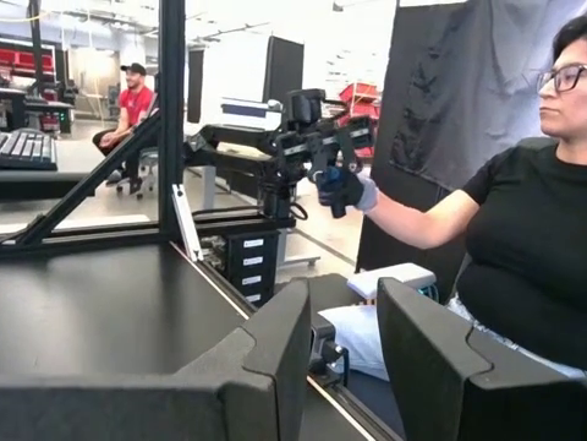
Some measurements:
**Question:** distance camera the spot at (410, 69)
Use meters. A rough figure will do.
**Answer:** 2.4 meters.

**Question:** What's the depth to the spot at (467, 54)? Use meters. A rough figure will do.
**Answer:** 2.1 meters.

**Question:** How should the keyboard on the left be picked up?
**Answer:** Grip it gently by its edges, without pressing on the keys.

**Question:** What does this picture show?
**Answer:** It shows a seated woman holding a black mechanical arm beside a dark work table, with another person sitting in the background of the workspace.

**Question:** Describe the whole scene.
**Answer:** A woman in glasses and a black T-shirt sits on the right, reaching out a gloved hand to hold a black mechanical device on an arm. A dark table surface and black metal framing fill the left side, and the dark jaws of a gripper show at the bottom. In the background, a man in a red shirt and black cap sits in a bright workspace.

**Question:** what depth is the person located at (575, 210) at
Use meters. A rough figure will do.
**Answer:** 0.6 meters.

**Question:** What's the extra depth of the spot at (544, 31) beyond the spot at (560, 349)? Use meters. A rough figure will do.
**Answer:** 1.2 meters.

